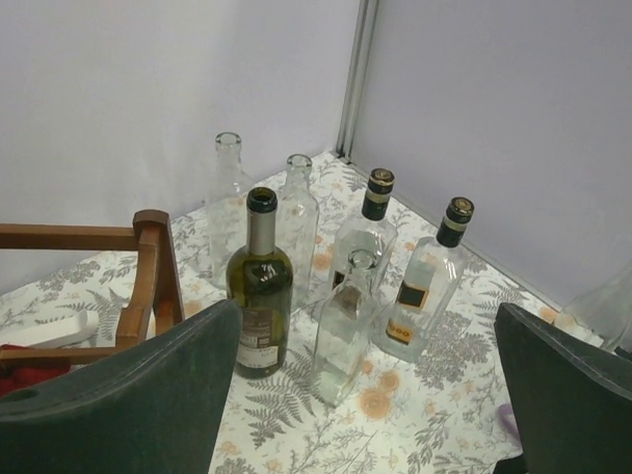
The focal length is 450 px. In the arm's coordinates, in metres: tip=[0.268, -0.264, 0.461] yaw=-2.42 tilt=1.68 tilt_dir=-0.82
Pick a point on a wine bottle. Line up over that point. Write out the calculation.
Wine bottle: pixel (259, 265)
Going straight down, the gripper lands: below the image
Offset right in the image ≈ -0.075 m
Offset up in the image ≈ 0.235 m
Image right, in the arm's axes = (cos(yaw), sin(yaw)) = (cos(-2.42), sin(-2.42)) = (-0.751, -0.661)
Image up, in the arm's axes = (-sin(yaw), cos(yaw)) = (0.661, -0.751)
Move = offset right * image right + offset up * image up = -0.075 * (-0.751, -0.661) + 0.235 * (0.661, -0.751) = (0.212, -0.127) m
New position = tip + move = (0.268, -0.264) + (0.212, -0.127) = (0.480, -0.391) m
Distance to move = sqrt(0.212^2 + (-0.127)^2) = 0.247 m
Lined up to begin with (within 0.02 m)? 0.247 >= 0.02, so no
